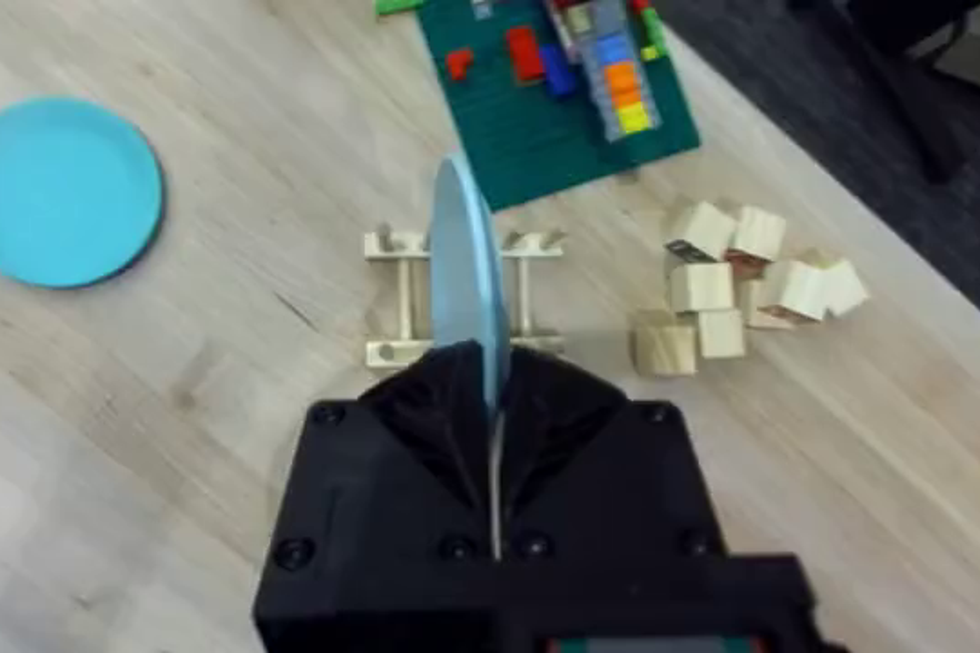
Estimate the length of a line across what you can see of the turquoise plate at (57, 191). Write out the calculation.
Physical size ≈ 11.7 cm
Edge pixels: (58, 97), (58, 289)
Apparent size = 289 - 97 = 192 px
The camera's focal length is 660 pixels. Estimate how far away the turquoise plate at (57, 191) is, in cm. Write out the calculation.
Distance from the camera = focal length * physical size / apparent size = 660 * 11.7 / 192 = 40.2 cm
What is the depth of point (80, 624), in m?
0.390
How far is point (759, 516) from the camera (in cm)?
45.5
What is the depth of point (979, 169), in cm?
156.9
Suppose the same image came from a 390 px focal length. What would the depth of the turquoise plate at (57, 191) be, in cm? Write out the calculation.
Distance from the camera = focal length * physical size / apparent size = 390 * 11.7 / 192 = 23.8 cm
